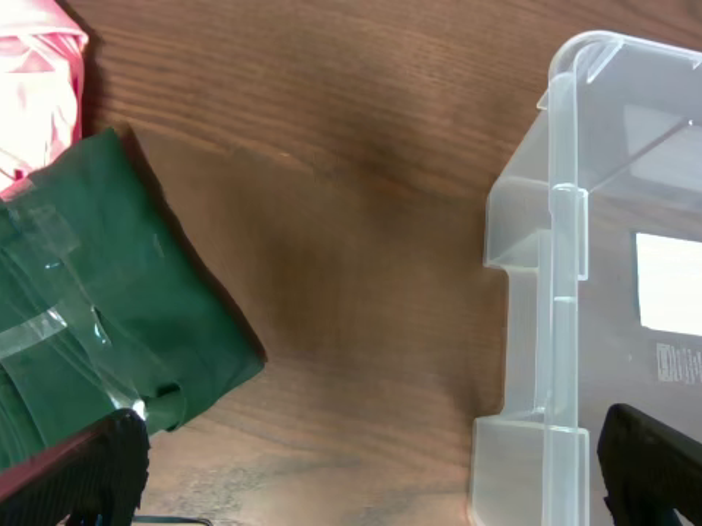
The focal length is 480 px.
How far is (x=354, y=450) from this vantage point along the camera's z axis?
11.48 inches

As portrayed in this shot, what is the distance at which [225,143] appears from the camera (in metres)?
0.335

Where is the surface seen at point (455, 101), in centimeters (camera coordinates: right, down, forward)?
(8.1, -12.5, 36.6)

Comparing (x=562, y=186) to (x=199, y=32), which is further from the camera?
(x=199, y=32)

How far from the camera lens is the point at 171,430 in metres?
0.257

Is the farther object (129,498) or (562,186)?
(562,186)

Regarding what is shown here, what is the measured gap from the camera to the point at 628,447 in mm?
84

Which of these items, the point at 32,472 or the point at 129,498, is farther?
the point at 129,498

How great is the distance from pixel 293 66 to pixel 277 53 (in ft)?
0.054

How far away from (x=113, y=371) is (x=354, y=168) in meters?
0.200

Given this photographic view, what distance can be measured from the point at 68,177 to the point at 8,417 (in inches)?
5.09

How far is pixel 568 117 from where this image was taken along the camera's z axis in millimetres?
211

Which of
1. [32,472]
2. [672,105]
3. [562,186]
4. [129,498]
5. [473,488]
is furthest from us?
[473,488]

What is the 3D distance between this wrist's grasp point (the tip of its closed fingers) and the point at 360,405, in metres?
0.211

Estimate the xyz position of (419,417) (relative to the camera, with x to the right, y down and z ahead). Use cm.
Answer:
(4.3, 9.8, 30.1)

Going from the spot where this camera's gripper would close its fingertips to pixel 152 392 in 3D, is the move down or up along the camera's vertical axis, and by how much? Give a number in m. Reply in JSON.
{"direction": "down", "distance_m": 0.034}

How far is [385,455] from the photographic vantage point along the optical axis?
0.293 metres

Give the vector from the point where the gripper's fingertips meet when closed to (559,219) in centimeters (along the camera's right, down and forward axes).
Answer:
(8.7, -5.2, 10.4)

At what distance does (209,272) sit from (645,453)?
273mm

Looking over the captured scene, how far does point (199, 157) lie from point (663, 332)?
349mm

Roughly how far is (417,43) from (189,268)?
24.9 centimetres

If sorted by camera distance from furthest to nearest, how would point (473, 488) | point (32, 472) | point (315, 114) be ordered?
1. point (315, 114)
2. point (473, 488)
3. point (32, 472)

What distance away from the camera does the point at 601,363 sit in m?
0.319

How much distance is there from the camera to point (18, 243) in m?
0.248

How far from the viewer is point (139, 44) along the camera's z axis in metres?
0.349

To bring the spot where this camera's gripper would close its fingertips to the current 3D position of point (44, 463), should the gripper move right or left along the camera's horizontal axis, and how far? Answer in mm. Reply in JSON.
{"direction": "left", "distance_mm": 47}

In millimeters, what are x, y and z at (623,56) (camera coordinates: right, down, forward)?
(137, -104, 234)
